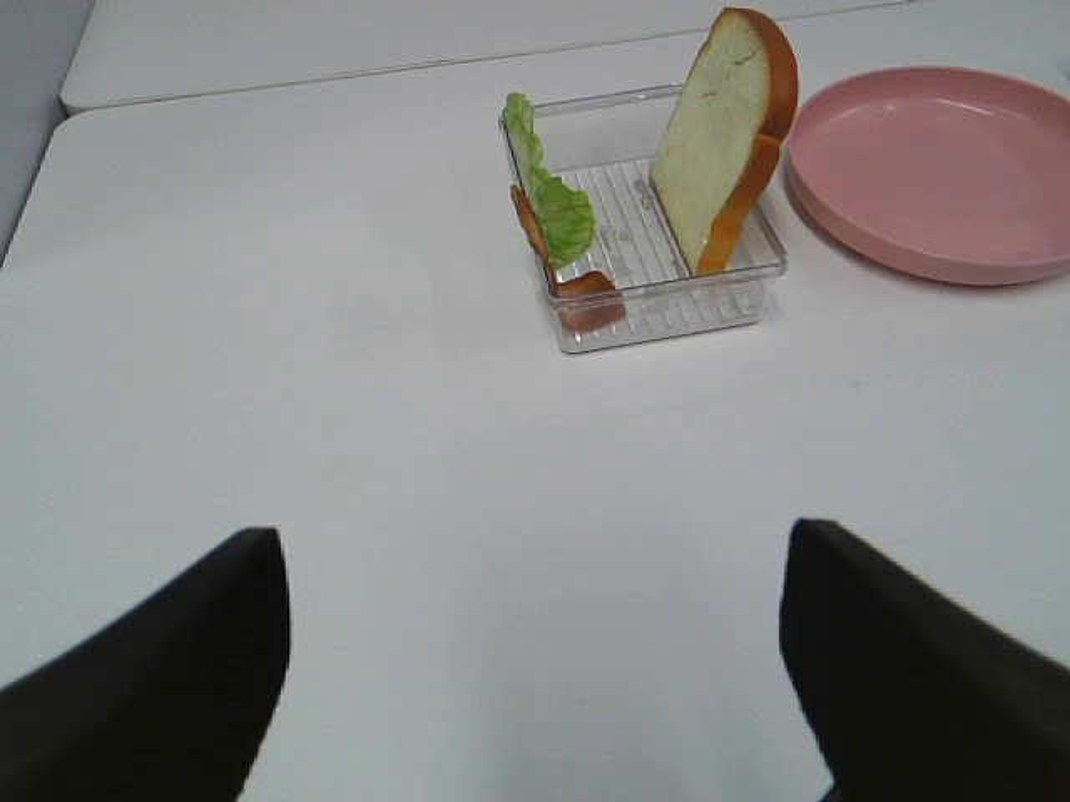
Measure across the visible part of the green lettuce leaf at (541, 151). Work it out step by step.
Physical span ~ 10.6 cm
Opposite edges: (520, 94), (579, 256)
Span in pixels = sqrt((579 - 520)**2 + (256 - 94)**2) = 172 px
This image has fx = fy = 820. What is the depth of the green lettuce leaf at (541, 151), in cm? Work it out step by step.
Distance = focal length * physical span / span in pixels = 820 * 10.6 / 172 = 50.5 cm
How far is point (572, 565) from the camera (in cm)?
38.9
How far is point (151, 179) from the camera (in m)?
0.60
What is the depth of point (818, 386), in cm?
45.3
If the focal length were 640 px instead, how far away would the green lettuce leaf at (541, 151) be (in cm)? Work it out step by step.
Distance = focal length * physical span / span in pixels = 640 * 10.6 / 172 = 39.4 cm
